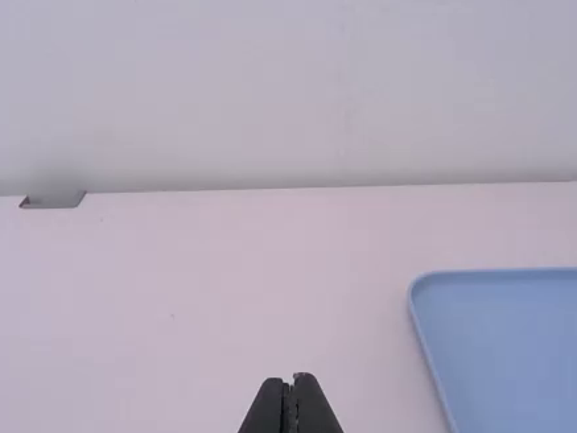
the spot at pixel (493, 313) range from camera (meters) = 0.40
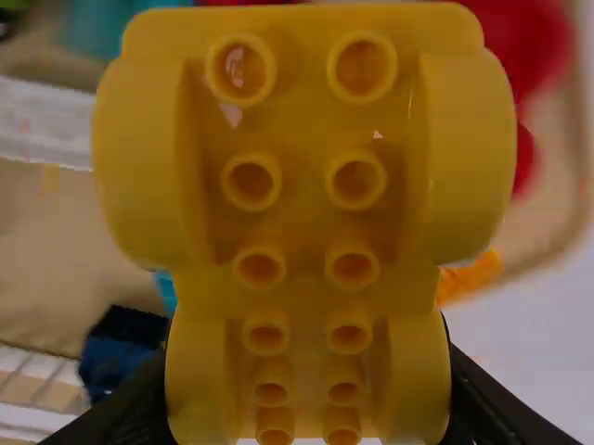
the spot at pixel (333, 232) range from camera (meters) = 0.07
